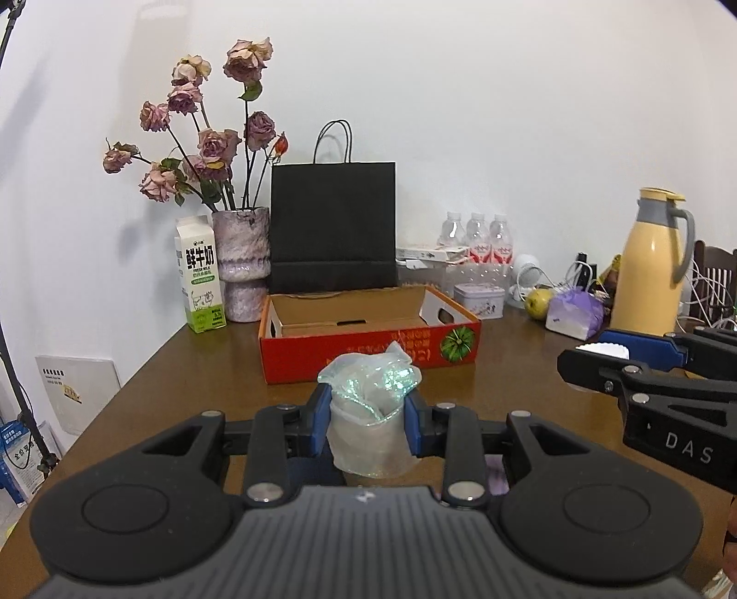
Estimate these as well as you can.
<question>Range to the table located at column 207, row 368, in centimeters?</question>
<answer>Approximately 50.5 cm</answer>
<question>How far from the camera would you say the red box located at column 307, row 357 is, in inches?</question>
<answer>Approximately 18.0 in</answer>
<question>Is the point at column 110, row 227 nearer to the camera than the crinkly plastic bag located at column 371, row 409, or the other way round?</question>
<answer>The crinkly plastic bag located at column 371, row 409</answer>
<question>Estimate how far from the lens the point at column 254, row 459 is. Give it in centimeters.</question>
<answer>Approximately 7.1 cm</answer>
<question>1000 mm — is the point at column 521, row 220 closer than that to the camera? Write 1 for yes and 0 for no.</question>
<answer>1</answer>
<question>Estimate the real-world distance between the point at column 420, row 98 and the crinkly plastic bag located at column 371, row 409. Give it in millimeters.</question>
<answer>Approximately 784 mm</answer>
